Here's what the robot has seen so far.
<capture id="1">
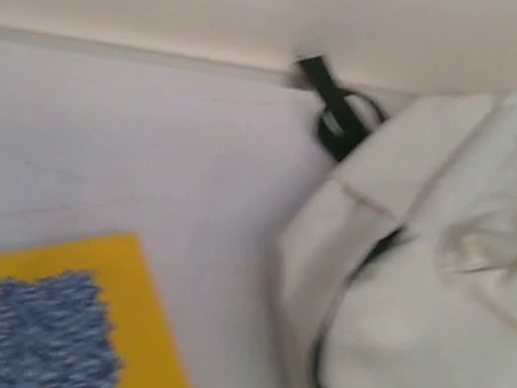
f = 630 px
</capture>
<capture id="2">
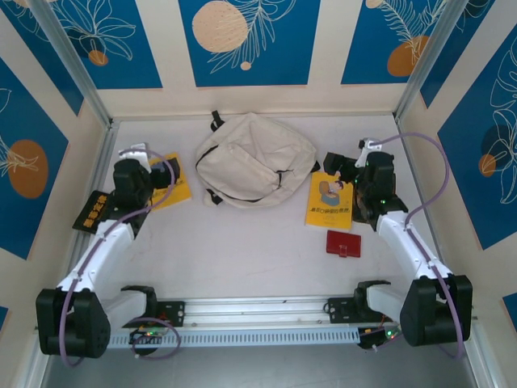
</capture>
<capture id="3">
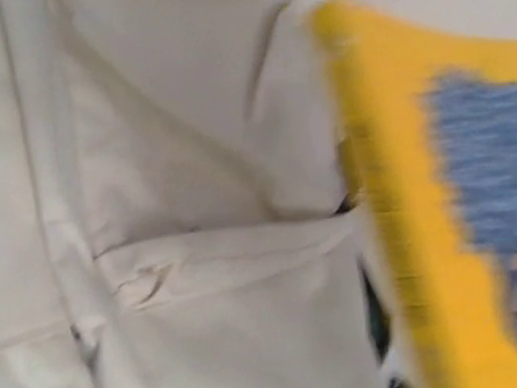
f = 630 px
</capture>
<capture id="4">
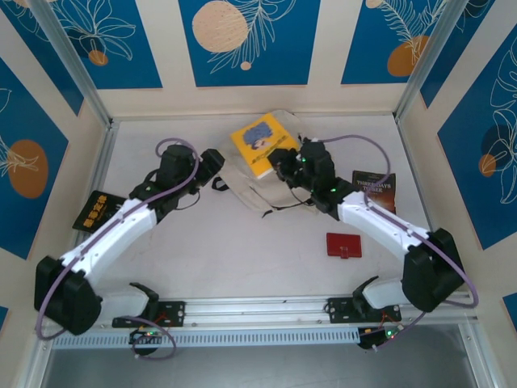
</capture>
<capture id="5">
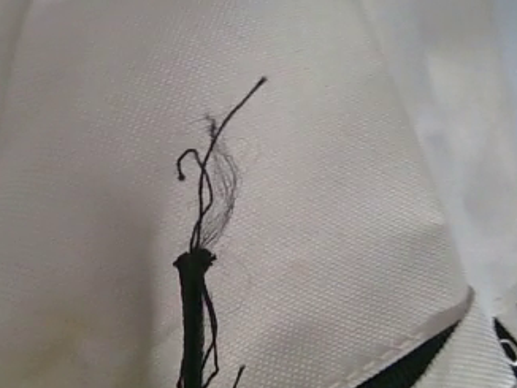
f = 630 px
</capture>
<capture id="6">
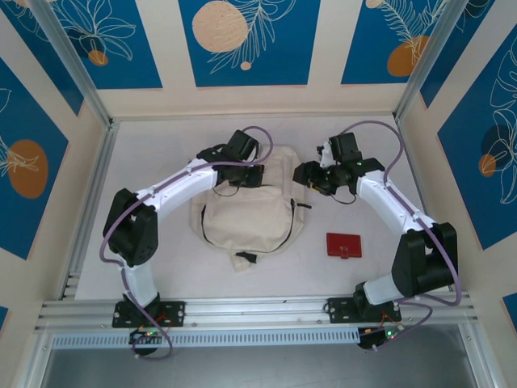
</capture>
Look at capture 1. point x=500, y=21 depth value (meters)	0.511
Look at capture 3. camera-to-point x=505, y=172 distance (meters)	0.217
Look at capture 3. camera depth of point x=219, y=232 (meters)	0.349
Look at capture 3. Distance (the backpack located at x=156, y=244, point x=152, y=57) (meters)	0.108
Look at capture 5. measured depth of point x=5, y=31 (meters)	0.155
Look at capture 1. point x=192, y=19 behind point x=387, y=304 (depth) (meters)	0.146
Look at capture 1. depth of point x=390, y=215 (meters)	0.391
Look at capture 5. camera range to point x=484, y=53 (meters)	0.283
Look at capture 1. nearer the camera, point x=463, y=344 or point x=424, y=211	point x=463, y=344
